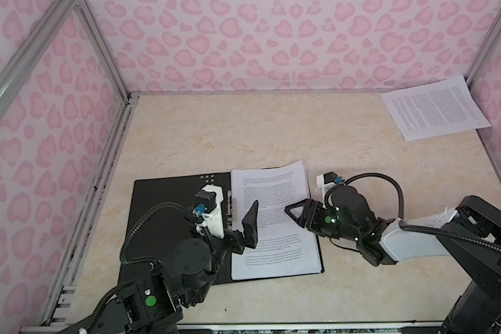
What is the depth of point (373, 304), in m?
0.807
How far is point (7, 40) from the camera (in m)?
0.756
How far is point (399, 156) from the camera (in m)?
1.066
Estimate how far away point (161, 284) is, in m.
0.582
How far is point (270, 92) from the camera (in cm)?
124.9
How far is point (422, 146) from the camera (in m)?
1.088
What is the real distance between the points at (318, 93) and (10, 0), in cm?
87.0
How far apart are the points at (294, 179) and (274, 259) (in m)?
0.228
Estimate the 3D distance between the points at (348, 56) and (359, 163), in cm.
35.5
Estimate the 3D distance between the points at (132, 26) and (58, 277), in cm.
70.7
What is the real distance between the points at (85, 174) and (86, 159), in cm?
4.4
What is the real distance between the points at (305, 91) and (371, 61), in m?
0.243
